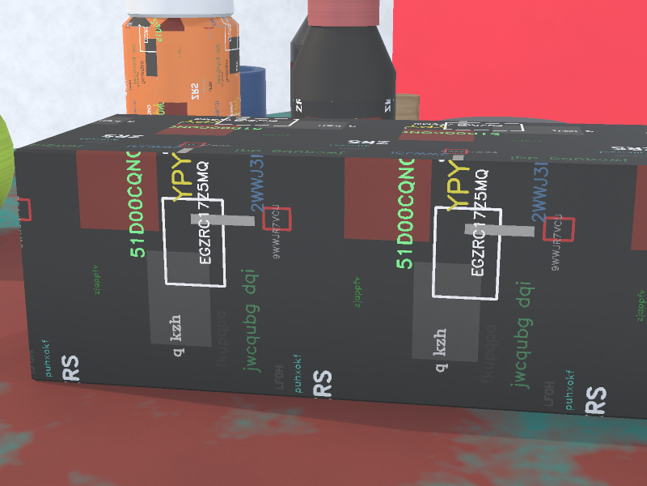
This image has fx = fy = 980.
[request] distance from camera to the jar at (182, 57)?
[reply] 57.6cm.
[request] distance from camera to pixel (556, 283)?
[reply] 24.7cm.
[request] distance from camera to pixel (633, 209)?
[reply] 24.0cm.
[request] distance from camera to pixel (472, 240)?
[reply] 24.8cm.
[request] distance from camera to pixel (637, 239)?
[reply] 24.1cm.
